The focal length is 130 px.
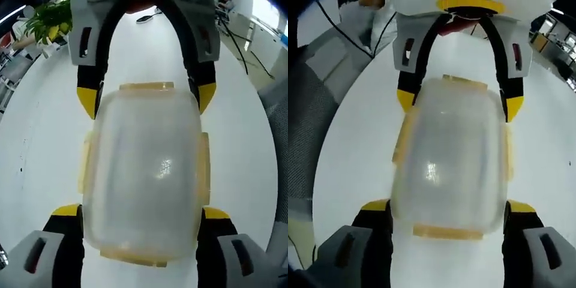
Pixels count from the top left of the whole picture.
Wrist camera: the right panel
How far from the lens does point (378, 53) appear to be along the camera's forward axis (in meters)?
0.302

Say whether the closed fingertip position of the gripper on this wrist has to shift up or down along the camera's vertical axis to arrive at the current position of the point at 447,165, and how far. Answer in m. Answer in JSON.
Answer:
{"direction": "up", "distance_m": 0.034}

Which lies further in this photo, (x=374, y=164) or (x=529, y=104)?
(x=529, y=104)

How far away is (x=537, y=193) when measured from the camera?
0.164m

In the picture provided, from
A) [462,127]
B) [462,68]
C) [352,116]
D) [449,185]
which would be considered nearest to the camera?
[449,185]

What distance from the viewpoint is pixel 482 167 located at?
0.130 meters

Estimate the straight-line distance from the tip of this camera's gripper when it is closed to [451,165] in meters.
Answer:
0.035

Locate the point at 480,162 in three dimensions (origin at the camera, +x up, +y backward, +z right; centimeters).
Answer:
(-2.1, -13.2, 5.3)

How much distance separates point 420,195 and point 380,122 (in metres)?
0.143

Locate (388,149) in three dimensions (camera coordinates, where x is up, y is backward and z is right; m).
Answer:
(-0.008, -0.189, -0.067)

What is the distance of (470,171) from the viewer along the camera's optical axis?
5.08 inches

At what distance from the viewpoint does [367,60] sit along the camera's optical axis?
274 mm

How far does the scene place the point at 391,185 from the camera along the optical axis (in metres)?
0.170

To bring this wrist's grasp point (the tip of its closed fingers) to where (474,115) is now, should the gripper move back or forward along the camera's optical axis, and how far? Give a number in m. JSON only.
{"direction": "forward", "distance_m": 0.025}

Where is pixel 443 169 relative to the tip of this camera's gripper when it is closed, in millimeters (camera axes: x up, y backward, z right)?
(30, -6, -13)

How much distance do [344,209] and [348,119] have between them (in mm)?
162

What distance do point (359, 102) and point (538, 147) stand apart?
0.384 metres

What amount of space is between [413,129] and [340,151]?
0.494 ft

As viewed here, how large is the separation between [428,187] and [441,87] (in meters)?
0.130

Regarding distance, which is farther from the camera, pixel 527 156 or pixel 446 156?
pixel 527 156

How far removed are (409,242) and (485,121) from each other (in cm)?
19.6

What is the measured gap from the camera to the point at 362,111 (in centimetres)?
21.2

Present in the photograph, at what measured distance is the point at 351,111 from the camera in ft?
0.697

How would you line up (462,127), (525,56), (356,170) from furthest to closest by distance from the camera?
(356,170), (462,127), (525,56)

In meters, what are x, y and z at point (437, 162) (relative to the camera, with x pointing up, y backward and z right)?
(-0.020, -0.134, 0.006)

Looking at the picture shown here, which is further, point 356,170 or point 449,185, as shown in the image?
point 356,170

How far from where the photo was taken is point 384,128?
200 millimetres
